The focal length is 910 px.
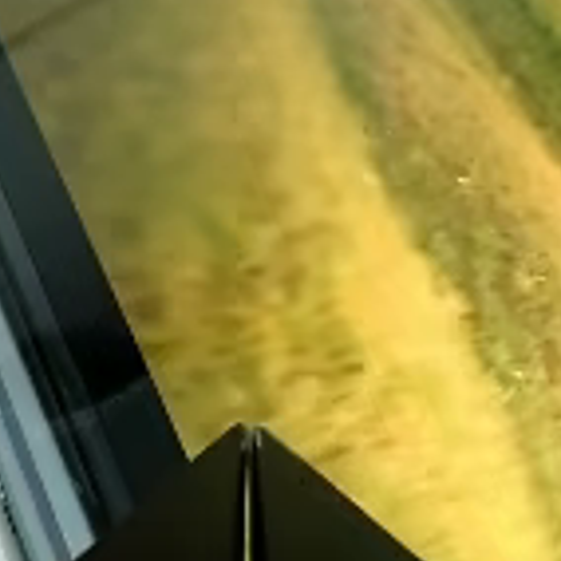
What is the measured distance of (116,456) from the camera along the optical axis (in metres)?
0.477

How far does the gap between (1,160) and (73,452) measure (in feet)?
0.642

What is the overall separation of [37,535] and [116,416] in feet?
0.250

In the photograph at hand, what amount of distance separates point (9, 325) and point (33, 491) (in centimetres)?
10.0

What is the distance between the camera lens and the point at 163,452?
1.543 feet

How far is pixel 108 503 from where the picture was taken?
469mm

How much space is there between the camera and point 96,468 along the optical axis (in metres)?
0.477

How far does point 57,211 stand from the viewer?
1.780ft

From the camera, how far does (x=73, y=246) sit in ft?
1.744

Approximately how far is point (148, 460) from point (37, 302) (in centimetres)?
12.1

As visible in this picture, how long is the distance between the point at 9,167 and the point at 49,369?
0.136 metres

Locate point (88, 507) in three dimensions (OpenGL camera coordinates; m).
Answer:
(-0.102, -0.121, -0.470)

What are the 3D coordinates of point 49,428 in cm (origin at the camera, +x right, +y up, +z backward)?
(-12.8, -8.2, -49.3)

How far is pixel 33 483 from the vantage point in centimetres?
48.4

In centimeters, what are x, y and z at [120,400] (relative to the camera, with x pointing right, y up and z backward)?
(-8.7, -6.6, -48.8)

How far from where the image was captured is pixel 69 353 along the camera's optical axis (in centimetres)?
50.7

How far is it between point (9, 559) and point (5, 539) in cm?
1.1

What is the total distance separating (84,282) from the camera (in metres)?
0.521
